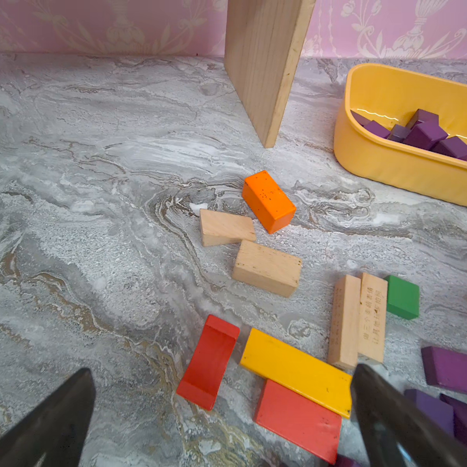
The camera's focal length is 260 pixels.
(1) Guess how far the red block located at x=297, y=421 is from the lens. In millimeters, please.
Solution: 195 millimeters from the camera.
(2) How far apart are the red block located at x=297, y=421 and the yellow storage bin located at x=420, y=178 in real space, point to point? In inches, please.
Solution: They're about 11.2 inches apart.
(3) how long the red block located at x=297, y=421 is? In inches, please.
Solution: 2.4 inches or so.
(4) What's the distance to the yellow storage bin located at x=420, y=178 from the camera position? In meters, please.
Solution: Looks like 0.311 meters.
